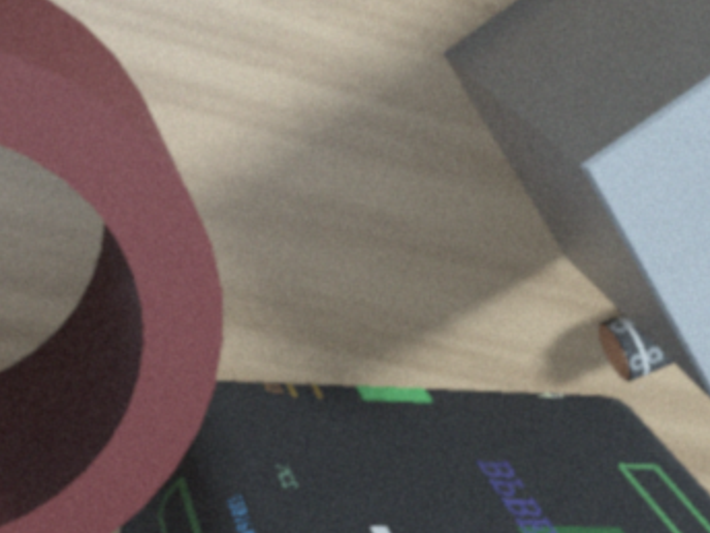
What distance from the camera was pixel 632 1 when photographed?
221mm

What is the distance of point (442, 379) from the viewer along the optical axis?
0.281 m

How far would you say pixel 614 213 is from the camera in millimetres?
201

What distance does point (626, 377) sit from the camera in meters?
0.281

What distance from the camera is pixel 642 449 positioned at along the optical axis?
27.8 cm

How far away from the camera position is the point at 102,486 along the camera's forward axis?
0.680ft

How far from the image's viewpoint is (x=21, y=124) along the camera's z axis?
0.570ft

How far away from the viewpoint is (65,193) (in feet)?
0.761

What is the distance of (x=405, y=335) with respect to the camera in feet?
0.893
